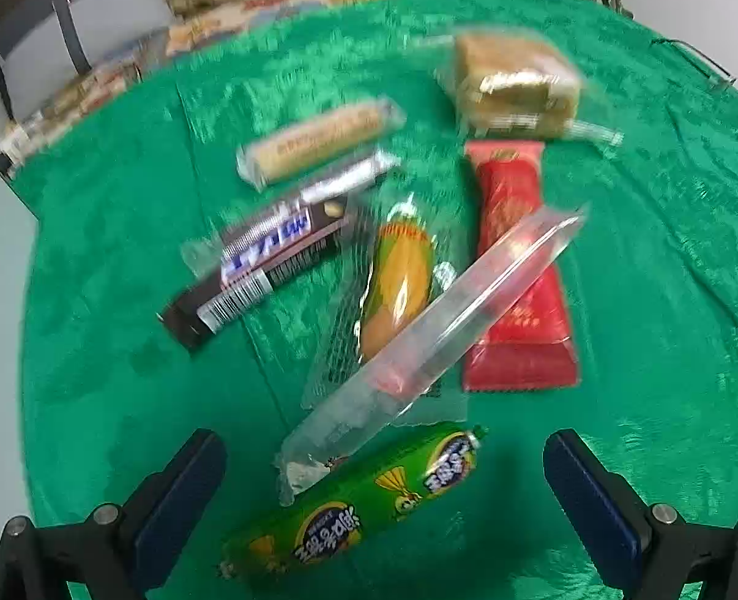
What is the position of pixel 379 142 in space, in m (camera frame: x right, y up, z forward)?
(0.006, 0.095, 0.216)

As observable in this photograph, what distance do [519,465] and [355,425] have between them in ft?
0.211

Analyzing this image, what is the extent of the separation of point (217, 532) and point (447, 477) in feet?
0.302

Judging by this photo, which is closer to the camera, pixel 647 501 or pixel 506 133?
pixel 647 501

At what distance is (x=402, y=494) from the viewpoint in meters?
0.105

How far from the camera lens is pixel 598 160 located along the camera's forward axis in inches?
7.81

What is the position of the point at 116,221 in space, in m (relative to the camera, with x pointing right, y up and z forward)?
(-0.173, 0.056, 0.214)

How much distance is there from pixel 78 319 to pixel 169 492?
6.64 inches

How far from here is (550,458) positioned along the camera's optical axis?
0.324 ft

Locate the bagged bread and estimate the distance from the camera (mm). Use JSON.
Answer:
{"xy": [513, 87], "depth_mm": 176}

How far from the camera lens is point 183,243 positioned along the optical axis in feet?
0.633

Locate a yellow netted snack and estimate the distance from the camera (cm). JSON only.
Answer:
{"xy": [399, 283], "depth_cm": 14.3}

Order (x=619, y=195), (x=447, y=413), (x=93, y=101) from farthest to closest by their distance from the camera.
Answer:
(x=93, y=101), (x=619, y=195), (x=447, y=413)

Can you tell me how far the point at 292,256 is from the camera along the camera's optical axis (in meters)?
0.160

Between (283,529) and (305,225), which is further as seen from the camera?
(305,225)

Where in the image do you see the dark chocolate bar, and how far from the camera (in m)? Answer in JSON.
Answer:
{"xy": [256, 277], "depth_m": 0.155}

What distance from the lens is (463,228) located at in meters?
0.178

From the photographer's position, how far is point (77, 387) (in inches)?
6.13

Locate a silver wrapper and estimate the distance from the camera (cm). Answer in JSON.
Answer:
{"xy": [347, 179], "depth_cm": 18.2}

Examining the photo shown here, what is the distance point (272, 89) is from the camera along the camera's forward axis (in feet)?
0.889

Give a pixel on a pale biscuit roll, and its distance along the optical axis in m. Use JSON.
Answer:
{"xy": [317, 142], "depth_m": 0.201}

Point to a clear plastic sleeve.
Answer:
[427, 338]

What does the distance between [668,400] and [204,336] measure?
210mm
